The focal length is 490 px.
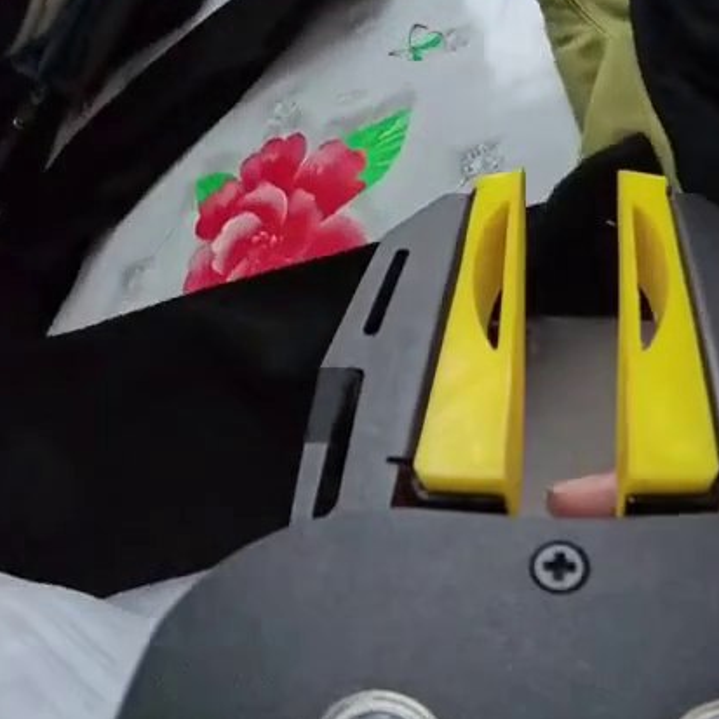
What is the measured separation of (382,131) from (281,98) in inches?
6.15

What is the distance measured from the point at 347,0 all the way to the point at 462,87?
0.236 meters

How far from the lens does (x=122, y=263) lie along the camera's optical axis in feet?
1.916

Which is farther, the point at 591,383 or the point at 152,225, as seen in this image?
the point at 152,225

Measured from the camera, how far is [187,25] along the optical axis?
657 millimetres

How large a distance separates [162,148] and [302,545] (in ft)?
2.061

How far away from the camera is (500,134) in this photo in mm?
355

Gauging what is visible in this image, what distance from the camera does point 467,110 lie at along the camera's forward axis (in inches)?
14.75

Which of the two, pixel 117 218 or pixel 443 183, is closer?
pixel 443 183

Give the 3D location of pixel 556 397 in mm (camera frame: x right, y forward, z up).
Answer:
(127, 314, -30)

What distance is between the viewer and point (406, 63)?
1.370 ft

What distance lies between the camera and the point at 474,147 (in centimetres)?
36.5

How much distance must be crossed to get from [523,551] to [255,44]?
0.608 metres

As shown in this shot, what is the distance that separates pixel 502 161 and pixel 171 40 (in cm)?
62.4

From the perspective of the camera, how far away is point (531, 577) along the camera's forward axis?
5.3 centimetres

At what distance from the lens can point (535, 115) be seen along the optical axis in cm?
34.1

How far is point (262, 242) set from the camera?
465mm

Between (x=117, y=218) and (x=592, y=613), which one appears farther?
(x=117, y=218)

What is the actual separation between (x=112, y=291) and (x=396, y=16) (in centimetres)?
46.0

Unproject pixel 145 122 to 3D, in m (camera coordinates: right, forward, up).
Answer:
(-0.300, 0.585, 0.273)

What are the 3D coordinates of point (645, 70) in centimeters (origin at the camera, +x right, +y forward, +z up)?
(19.6, 26.0, 20.0)

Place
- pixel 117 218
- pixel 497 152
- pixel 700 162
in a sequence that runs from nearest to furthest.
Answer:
pixel 700 162
pixel 497 152
pixel 117 218

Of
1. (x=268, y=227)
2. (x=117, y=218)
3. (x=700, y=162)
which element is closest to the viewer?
(x=700, y=162)
